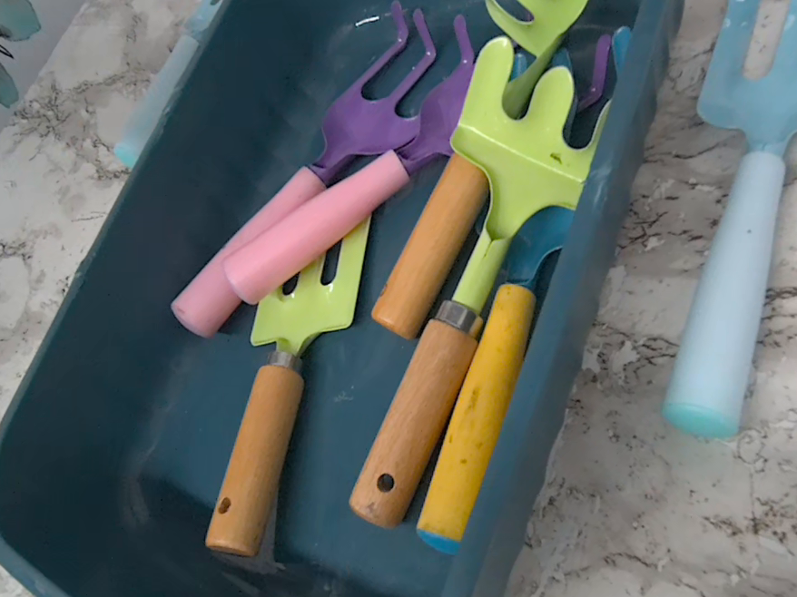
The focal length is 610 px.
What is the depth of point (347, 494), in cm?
26.8
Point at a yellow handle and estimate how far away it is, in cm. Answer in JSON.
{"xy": [489, 383], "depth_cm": 23.0}
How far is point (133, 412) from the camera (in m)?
0.319
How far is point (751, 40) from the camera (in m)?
0.268
